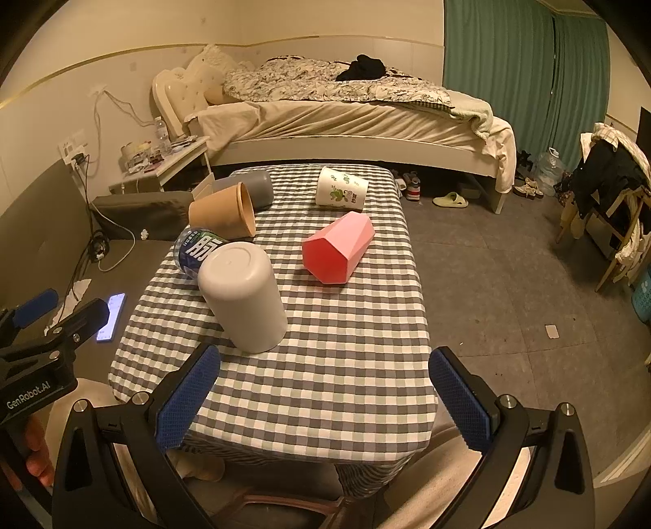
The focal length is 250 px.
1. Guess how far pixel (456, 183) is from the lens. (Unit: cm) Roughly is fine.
About 149 cm
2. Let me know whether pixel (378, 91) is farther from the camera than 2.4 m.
No
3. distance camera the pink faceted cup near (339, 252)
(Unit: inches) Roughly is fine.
About 11 in
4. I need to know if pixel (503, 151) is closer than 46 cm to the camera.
No
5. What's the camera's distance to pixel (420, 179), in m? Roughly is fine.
About 1.48 m
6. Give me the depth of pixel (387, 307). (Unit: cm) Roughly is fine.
About 29 cm
